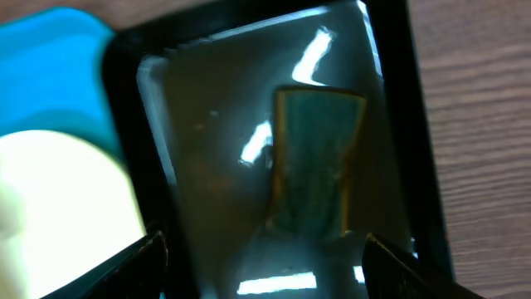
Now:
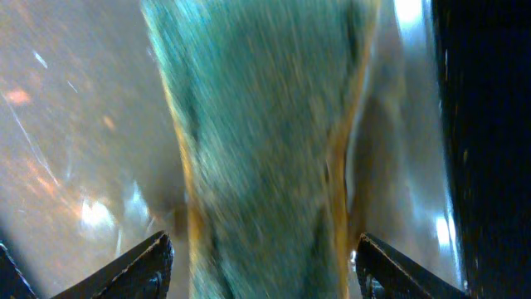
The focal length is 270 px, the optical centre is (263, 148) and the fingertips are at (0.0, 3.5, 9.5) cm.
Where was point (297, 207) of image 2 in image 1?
[327, 177]
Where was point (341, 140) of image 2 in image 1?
[347, 154]
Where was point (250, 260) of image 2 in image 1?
[305, 198]
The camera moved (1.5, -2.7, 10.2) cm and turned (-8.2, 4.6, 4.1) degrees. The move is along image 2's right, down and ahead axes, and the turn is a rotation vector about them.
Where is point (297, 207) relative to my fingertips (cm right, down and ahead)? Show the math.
In image 1: (327, 177)
Lens distortion: small
With the camera's turn undone = (327, 177) rotated by (8.2, -4.6, -4.1) degrees = (305, 134)
Disparity in y = 134 - 207 = -73 px
Pixels from centre = 134 - 148 = -14 px
Depth = (focal length * move down - pixels from centre * move ahead) / disparity = (270 * (-2.7) - (-14) * 10.2) / (-73) = (-729 - (-142.8)) / (-73) = -586.2 / (-73) = 8.0 cm
Right of the camera = (x - centre x) * depth / focal length = (297 - 263) * 8.0 / 270 = 1.0 cm
Down from the camera = (y - centre y) * depth / focal length = (207 - 148) * 8.0 / 270 = 1.7 cm
Offset = (right, down, depth) - fingertips = (1.0, 1.7, 8.0) - (0.0, 3.5, 9.5) = (1.0, -1.8, -1.5) cm
Would the fingertips close on that exact spot? no
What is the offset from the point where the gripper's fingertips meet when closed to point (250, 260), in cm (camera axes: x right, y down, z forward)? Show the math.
In image 1: (305, 198)
Lens distortion: small
With the camera's turn undone = (305, 198) rotated by (8.2, -4.6, -4.1) degrees = (285, 156)
Disparity in y = 156 - 260 = -104 px
Pixels from centre = 156 - 148 = 8 px
Depth = (focal length * move down - pixels from centre * move ahead) / disparity = (270 * (-2.7) - 8 * 10.2) / (-104) = (-729 - 81.6) / (-104) = -810.6 / (-104) = 7.8 cm
Right of the camera = (x - centre x) * depth / focal length = (250 - 263) * 7.8 / 270 = -0.4 cm
Down from the camera = (y - centre y) * depth / focal length = (260 - 148) * 7.8 / 270 = 3.2 cm
Offset = (right, down, depth) - fingertips = (-0.4, 3.2, 7.8) - (0.0, 3.5, 9.5) = (-0.4, -0.3, -1.7) cm
Would the fingertips close on that exact spot? yes
